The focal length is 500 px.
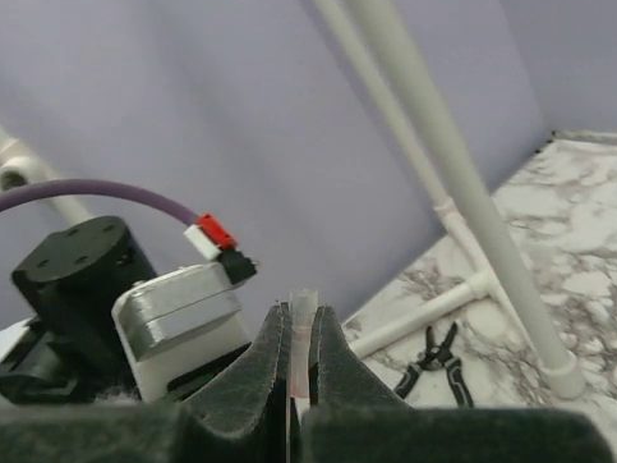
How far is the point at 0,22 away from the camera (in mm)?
581

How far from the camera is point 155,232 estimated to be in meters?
0.689

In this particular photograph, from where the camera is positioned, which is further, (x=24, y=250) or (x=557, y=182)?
(x=557, y=182)

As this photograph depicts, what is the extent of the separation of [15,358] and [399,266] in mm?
630

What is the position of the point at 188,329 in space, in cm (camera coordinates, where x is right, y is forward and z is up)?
(-4.7, 19.5, -3.8)

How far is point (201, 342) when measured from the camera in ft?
0.731

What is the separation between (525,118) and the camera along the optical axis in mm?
892

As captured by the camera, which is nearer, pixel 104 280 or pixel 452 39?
pixel 104 280

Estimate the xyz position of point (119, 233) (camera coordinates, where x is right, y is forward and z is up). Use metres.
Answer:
(-0.100, 0.270, -0.001)

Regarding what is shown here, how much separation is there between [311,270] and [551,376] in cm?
41.3

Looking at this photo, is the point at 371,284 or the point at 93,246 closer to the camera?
the point at 93,246

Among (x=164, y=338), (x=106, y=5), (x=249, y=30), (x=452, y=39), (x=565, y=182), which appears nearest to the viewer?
(x=164, y=338)

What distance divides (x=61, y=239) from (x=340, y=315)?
60.0 cm

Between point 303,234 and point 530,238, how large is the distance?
0.332 metres

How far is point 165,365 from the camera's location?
8.59 inches

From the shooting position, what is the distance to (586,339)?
1.707 feet

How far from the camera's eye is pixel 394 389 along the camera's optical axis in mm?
612

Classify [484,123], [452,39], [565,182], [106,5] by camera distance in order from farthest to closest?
[484,123]
[452,39]
[565,182]
[106,5]

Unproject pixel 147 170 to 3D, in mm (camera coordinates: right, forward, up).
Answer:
(-212, 674, 79)

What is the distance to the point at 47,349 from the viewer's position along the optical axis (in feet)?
1.064

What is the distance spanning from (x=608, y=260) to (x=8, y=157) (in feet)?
2.240

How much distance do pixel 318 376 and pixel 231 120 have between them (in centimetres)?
64.2

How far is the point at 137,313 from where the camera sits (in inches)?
7.62
